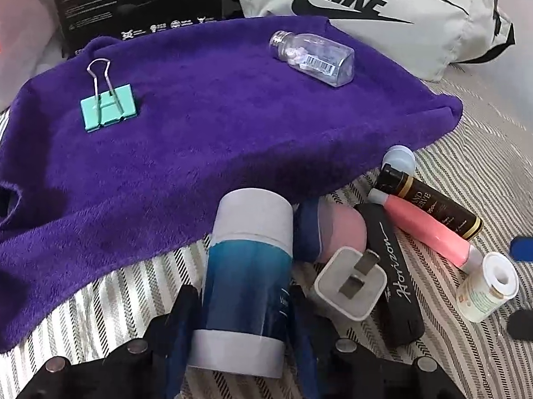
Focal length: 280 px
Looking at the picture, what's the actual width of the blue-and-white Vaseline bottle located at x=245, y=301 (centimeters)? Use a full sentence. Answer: Width-wise, the blue-and-white Vaseline bottle located at x=245, y=301 comes in at 3.1 centimeters.
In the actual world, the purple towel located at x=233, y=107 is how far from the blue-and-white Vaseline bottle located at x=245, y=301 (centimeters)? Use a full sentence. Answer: The blue-and-white Vaseline bottle located at x=245, y=301 lies at a distance from the purple towel located at x=233, y=107 of about 15.4 centimeters.
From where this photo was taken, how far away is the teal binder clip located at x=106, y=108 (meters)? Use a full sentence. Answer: In camera coordinates, the teal binder clip located at x=106, y=108 has a depth of 0.181 meters.
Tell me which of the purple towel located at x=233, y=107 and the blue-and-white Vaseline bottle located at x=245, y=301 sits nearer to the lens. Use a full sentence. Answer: Between the blue-and-white Vaseline bottle located at x=245, y=301 and the purple towel located at x=233, y=107, the nearer to the camera turns out to be the blue-and-white Vaseline bottle.
